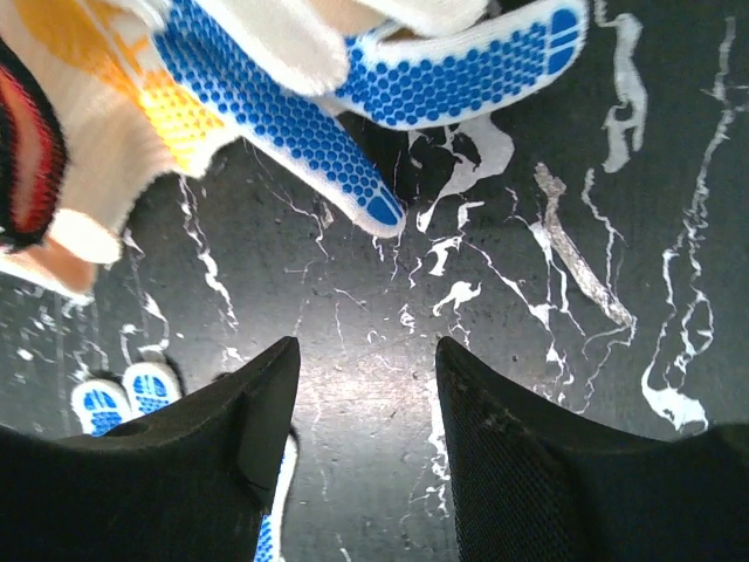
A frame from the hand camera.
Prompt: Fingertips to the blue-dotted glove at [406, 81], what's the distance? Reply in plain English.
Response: Distance from the fingertips to the blue-dotted glove at [406, 81]: 3.4 in.

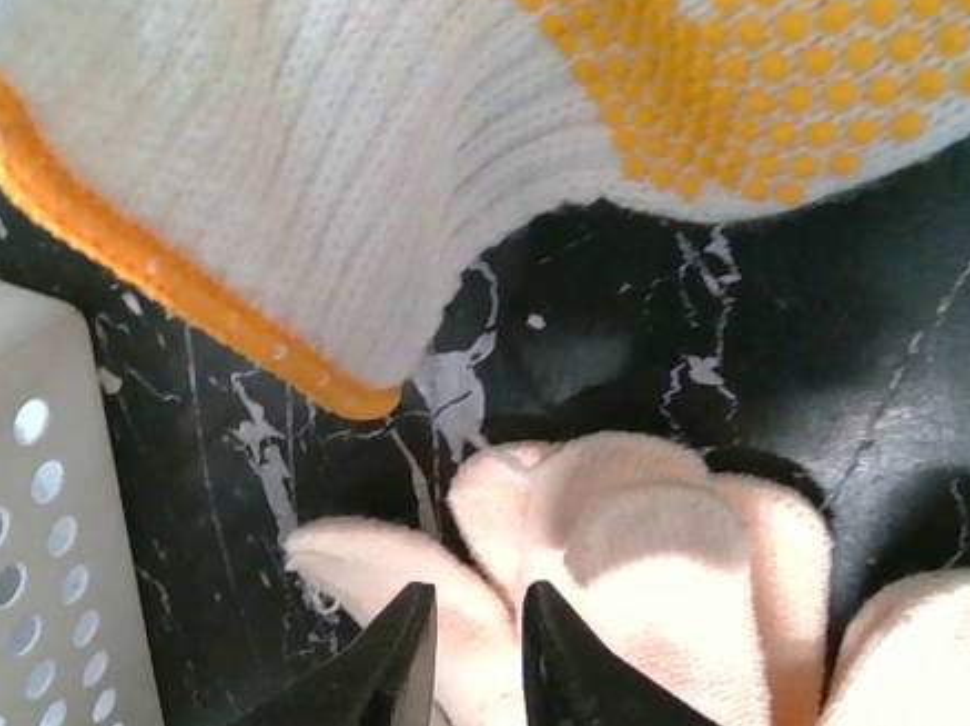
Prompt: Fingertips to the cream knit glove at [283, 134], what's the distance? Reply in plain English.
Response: Distance from the fingertips to the cream knit glove at [283, 134]: 3.1 in.

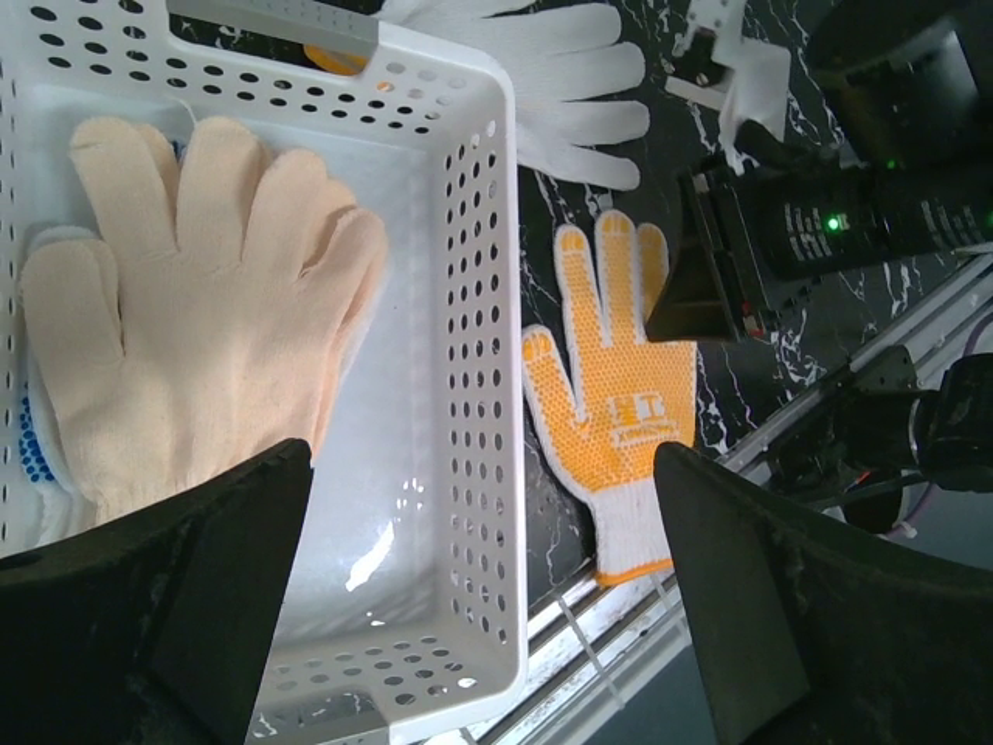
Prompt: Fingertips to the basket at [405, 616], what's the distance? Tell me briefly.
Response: Distance from the fingertips to the basket: 8.5 in.

